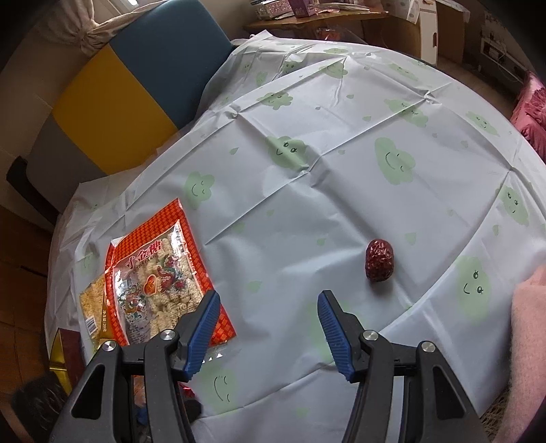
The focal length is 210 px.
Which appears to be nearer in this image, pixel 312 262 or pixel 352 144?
pixel 312 262

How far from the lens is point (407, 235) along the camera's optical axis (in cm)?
13.8

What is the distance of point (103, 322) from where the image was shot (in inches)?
7.22

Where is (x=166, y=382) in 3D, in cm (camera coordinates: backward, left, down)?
(-4.8, 3.2, 4.5)

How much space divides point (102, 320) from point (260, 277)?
0.697 ft

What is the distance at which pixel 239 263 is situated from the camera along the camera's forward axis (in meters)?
0.181

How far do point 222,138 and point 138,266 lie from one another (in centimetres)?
19.7

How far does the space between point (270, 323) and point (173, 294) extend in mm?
99

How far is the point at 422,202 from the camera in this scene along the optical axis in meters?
0.141

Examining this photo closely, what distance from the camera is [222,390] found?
0.464 ft

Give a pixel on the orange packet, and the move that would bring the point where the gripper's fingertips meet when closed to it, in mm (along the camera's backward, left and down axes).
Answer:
(157,272), offset (-69, 118, 1)

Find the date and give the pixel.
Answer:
(379, 261)

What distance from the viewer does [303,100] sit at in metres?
0.234

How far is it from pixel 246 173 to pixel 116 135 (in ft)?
2.388

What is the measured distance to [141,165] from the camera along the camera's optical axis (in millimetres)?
700

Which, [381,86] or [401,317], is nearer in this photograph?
[401,317]

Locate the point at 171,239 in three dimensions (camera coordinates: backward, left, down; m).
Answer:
(-0.220, 0.109, 0.002)

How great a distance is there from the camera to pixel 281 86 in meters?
0.265

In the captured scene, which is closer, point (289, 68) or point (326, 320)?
point (326, 320)
